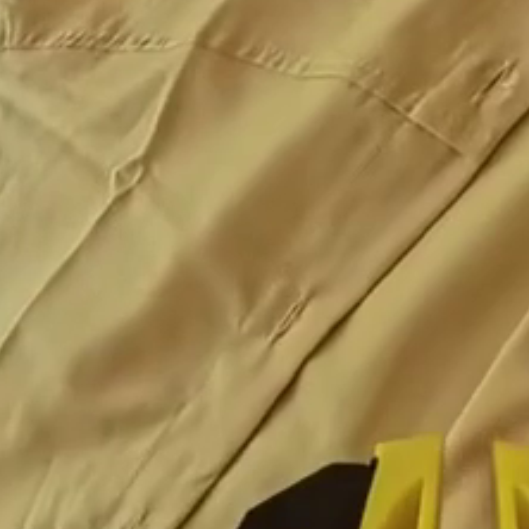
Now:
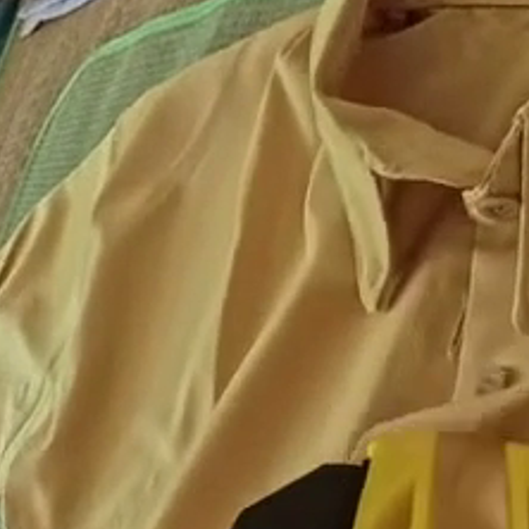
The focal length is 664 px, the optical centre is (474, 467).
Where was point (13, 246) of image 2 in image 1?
out of view
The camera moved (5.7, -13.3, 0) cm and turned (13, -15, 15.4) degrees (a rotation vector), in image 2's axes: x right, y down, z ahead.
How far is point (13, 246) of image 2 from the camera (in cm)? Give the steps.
Match in image 1: out of view, so can't triangulate
Depth by eye ≈ 40.8 cm
